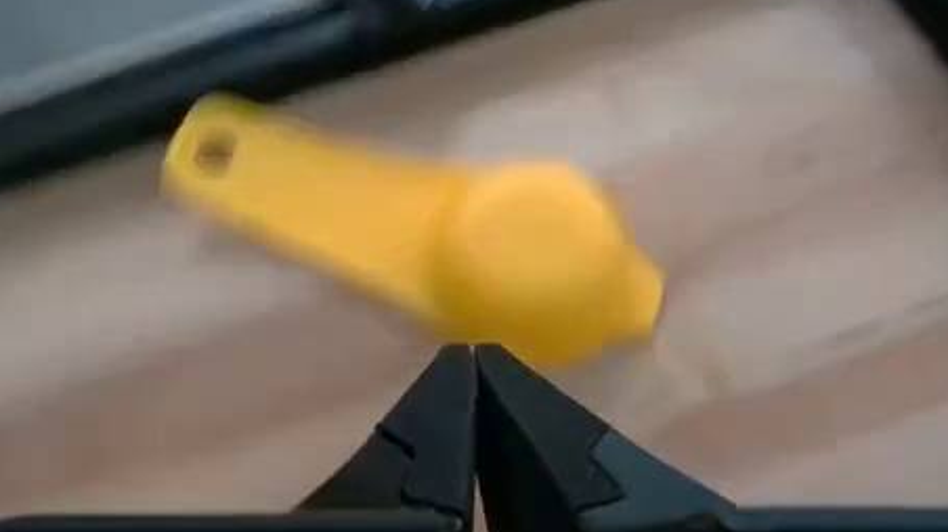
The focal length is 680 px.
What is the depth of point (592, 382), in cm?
16.9
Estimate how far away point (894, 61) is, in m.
0.194
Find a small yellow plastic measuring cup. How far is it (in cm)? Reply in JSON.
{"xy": [496, 250], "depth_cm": 16.5}
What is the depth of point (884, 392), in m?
0.159
